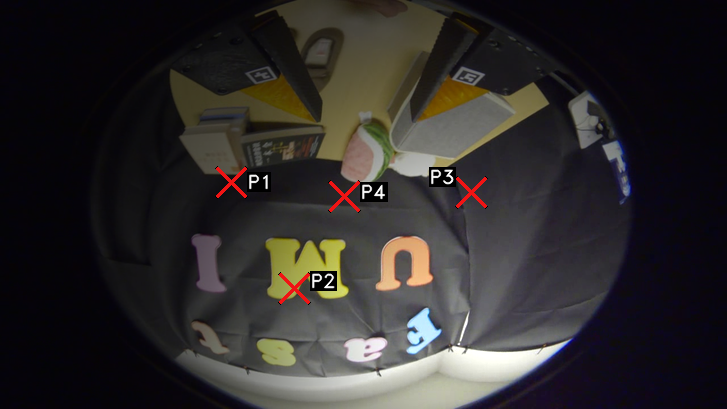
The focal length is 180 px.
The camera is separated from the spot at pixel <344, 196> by 87 centimetres.
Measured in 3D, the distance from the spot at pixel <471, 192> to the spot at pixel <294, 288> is 114 centimetres.
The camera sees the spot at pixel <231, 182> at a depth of 70 centimetres.
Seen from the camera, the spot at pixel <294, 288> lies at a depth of 69 centimetres.
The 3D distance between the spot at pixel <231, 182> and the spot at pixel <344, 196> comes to 56 centimetres.
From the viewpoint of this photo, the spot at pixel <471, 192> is 98 centimetres away.
